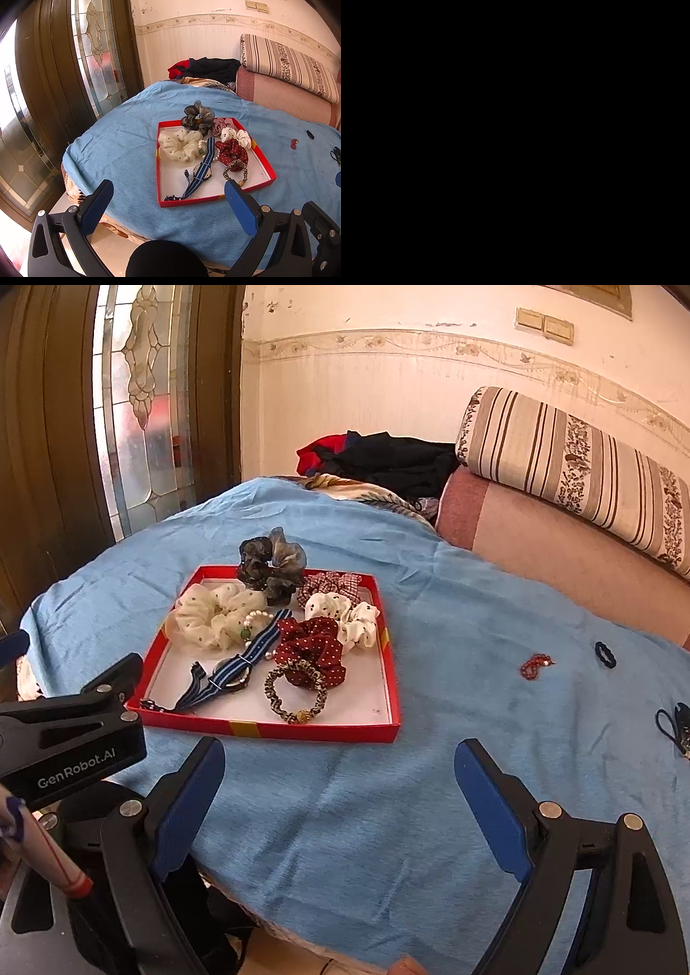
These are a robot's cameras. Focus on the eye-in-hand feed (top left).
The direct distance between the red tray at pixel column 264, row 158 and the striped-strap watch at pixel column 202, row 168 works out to 16.8 cm.
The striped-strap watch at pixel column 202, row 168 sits 27.5 cm from the camera.
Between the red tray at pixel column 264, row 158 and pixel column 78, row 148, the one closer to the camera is the red tray at pixel column 264, row 158.
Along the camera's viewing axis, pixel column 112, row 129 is 46.1 cm out.
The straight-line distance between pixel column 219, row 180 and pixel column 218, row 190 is 2.4 cm.
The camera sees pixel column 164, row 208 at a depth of 23.2 cm.
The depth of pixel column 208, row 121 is 35.4 cm.
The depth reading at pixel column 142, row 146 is 37.3 cm.
